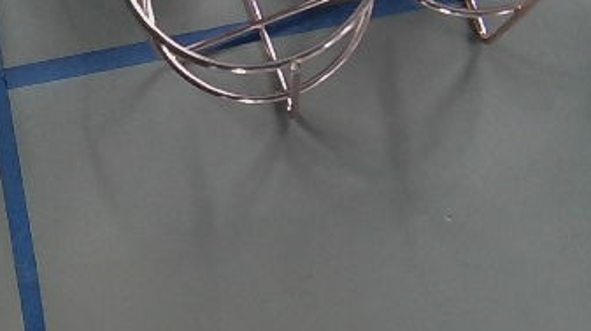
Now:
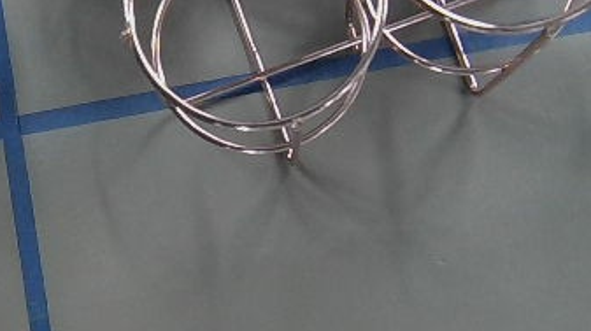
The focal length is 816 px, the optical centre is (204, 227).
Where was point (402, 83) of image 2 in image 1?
[407, 30]
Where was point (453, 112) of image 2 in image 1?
[461, 61]
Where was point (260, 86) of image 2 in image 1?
[257, 35]
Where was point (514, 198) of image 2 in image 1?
[525, 151]
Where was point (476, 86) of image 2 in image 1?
[485, 32]
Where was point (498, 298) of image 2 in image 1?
[508, 256]
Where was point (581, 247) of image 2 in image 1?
out of view
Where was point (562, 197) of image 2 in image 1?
[575, 149]
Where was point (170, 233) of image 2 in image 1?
[164, 191]
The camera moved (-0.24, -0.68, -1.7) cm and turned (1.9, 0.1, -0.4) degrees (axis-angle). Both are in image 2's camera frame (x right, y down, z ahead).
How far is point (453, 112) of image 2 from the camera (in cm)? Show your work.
In image 1: (461, 61)
Lens distortion: small
Without the rotation = (461, 61) rotated by (-1.9, -0.1, 0.4) degrees = (459, 91)
Disparity in y = 91 - 112 = -21 px
Pixels from centre = 91 - 227 = -136 px
Depth = (focal length * move down - pixels from centre * move ahead) / disparity = (816 * (-0.68) - (-136) * (-1.7)) / (-21) = (-554.88 - 231.2) / (-21) = -786.08 / (-21) = 37.4 cm
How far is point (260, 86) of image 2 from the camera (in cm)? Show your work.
In image 1: (257, 35)
Lens distortion: small
Without the rotation = (257, 35) rotated by (-1.9, -0.1, 0.4) degrees = (256, 64)
Disparity in y = 64 - 86 = -22 px
Pixels from centre = 64 - 227 = -163 px
Depth = (focal length * move down - pixels from centre * move ahead) / disparity = (816 * (-0.68) - (-163) * (-1.7)) / (-22) = (-554.88 - 277.1) / (-22) = -831.98 / (-22) = 37.8 cm
